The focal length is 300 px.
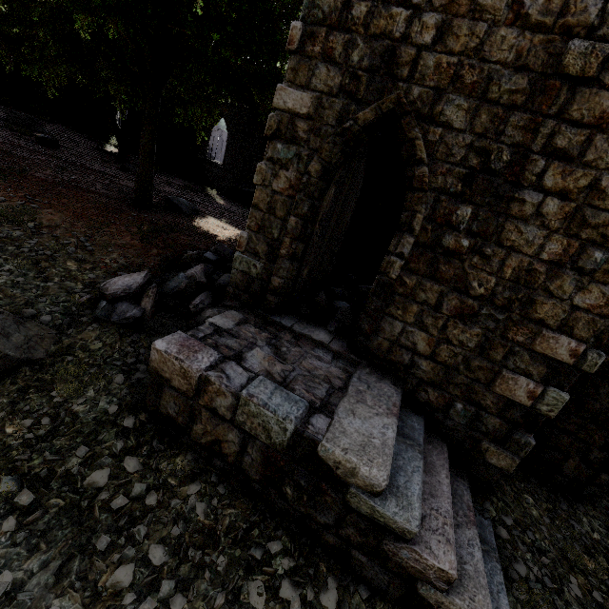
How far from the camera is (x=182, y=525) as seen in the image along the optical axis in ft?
11.9

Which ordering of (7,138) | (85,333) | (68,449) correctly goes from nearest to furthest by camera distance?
(68,449), (85,333), (7,138)

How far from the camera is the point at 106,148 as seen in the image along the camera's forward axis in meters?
19.3

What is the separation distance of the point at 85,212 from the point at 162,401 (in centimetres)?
690

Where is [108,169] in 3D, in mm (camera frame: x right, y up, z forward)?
(-8780, 6046, 13672)

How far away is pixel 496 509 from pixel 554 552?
3.03 ft

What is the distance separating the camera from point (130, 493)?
3723mm

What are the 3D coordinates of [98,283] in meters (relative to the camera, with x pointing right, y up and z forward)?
(-4.38, 0.46, 6.48)

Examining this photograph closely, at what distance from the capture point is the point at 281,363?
4.79 m

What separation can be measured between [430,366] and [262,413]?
3065mm

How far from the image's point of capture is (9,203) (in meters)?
7.72

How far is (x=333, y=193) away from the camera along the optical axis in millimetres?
5617

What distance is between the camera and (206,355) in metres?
4.32

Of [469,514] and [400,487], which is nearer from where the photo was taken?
[400,487]

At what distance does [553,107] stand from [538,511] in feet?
21.1

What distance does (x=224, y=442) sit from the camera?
13.6ft

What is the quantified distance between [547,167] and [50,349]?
7.86 meters

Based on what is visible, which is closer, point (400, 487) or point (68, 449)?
point (400, 487)

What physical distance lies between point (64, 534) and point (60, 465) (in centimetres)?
80

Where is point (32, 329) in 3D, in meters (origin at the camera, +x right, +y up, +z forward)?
(-4.50, -0.42, 5.04)

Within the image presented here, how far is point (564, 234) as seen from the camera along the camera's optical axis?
13.6 ft

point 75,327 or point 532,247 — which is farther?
point 75,327

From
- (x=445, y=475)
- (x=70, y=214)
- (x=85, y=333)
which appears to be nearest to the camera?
(x=445, y=475)
